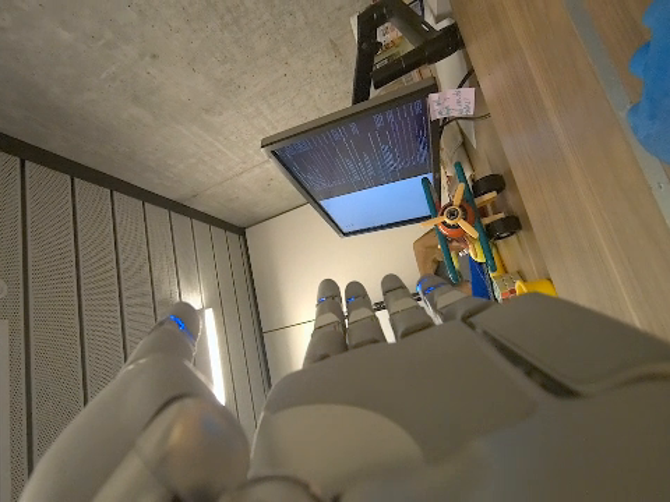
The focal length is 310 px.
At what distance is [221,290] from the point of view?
7.043 feet

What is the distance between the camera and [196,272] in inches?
77.17

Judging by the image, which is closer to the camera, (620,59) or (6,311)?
(620,59)

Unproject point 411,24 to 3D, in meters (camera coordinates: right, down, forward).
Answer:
(0.158, -0.452, 0.725)

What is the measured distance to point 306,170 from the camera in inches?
31.48

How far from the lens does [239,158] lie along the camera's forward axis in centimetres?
173.7

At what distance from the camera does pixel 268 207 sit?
7.993 ft

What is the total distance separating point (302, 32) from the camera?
45.27 inches

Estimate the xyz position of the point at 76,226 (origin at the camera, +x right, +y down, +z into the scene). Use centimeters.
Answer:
(-121.8, -10.7, 130.8)

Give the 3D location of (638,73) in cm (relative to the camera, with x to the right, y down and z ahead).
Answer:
(17.3, -9.4, 21.0)

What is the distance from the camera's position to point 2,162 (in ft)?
3.607

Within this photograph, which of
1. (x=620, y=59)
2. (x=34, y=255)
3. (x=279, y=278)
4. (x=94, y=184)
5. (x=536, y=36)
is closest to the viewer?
(x=620, y=59)

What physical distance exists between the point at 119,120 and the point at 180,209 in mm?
793

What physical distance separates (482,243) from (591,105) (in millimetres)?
422

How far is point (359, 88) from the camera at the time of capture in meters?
0.863

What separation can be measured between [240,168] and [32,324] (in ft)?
4.013

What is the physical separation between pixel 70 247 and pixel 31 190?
260mm

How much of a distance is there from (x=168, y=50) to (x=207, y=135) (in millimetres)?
460

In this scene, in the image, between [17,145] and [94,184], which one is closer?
[17,145]

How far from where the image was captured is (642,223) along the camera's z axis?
0.907ft

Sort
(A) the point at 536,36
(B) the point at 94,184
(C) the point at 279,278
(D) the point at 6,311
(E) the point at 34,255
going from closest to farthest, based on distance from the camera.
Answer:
(A) the point at 536,36, (D) the point at 6,311, (E) the point at 34,255, (B) the point at 94,184, (C) the point at 279,278

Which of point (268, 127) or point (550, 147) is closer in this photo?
point (550, 147)

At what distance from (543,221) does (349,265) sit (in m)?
1.919
